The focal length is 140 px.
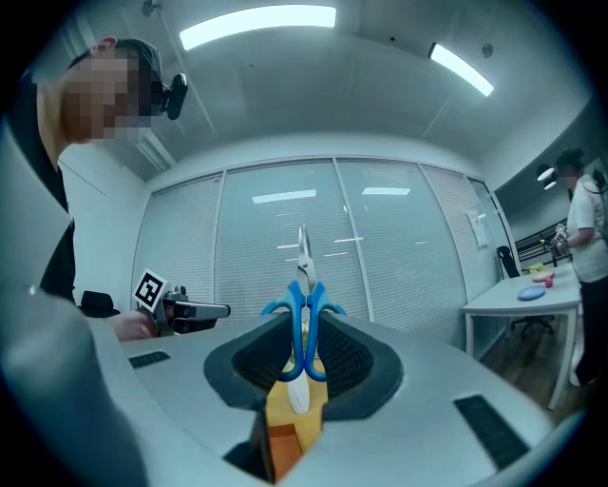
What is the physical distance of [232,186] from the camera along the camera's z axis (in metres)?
1.203

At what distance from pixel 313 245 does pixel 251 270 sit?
1.565 feet

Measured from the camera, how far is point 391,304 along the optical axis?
0.897 metres

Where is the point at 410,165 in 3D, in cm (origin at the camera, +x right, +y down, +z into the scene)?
(125.1, -91.7, 134.8)

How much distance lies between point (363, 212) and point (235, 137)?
172.2cm

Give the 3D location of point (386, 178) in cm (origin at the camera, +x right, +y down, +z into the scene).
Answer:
(81.2, -64.3, 125.7)

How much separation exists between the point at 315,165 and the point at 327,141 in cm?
42.4

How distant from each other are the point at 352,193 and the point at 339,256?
0.578m

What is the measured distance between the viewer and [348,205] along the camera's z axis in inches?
44.61

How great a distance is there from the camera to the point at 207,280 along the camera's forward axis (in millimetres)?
941

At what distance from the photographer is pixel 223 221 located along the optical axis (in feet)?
3.590

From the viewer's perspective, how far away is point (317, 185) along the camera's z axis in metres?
1.199

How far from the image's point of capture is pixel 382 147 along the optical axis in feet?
4.603

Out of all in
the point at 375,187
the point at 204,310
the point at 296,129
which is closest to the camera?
the point at 204,310

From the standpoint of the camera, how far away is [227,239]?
3.430 ft

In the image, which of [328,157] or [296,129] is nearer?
[328,157]

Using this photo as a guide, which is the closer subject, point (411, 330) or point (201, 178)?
point (411, 330)

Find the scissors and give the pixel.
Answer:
(304,328)
